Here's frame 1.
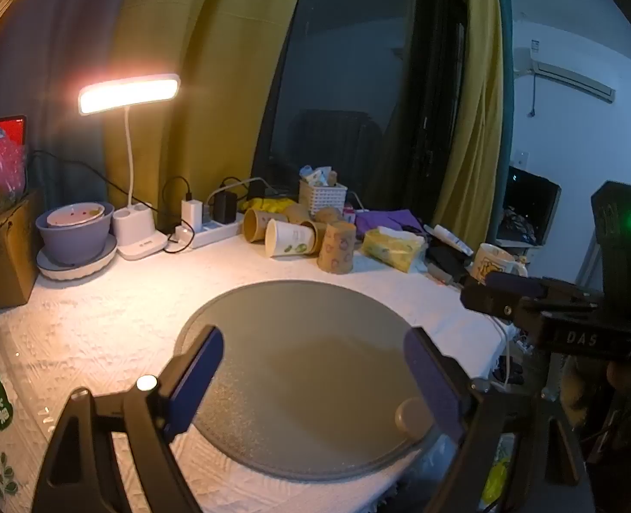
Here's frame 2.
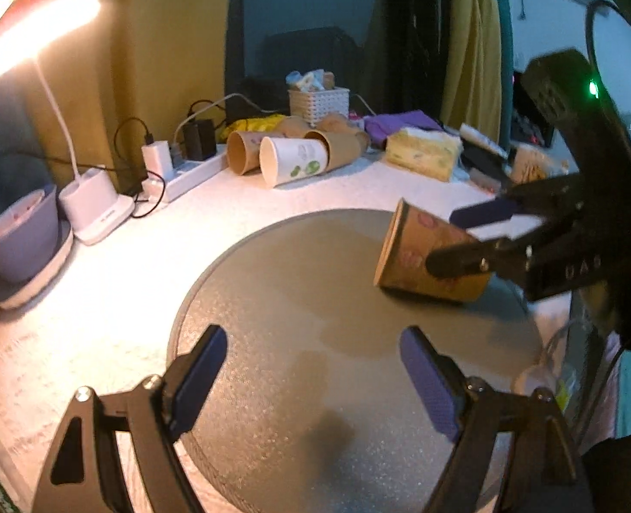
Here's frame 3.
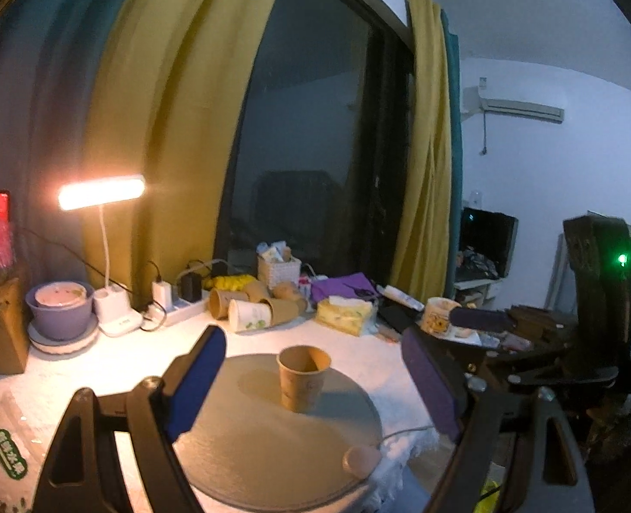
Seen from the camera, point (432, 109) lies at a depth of 1.085 meters.
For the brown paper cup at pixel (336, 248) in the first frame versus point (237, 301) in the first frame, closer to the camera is point (237, 301) in the first frame.
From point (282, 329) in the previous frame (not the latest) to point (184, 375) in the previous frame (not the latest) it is 0.112 meters.
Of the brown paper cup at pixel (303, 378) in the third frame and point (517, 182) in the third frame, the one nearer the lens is the brown paper cup at pixel (303, 378) in the third frame.
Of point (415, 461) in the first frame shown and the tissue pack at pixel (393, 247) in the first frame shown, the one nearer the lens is point (415, 461) in the first frame shown.
